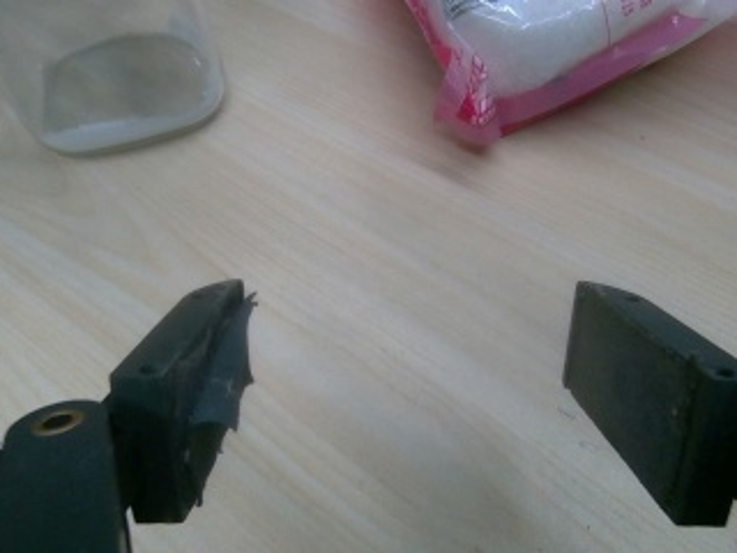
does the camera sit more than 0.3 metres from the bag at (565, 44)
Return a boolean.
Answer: false
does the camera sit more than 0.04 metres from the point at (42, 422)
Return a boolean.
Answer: true
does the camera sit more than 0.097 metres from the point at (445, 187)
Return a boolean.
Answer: true
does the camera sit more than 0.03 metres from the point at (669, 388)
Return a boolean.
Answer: true
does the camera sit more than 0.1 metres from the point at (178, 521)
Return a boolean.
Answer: false
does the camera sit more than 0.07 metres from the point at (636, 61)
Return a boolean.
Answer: true
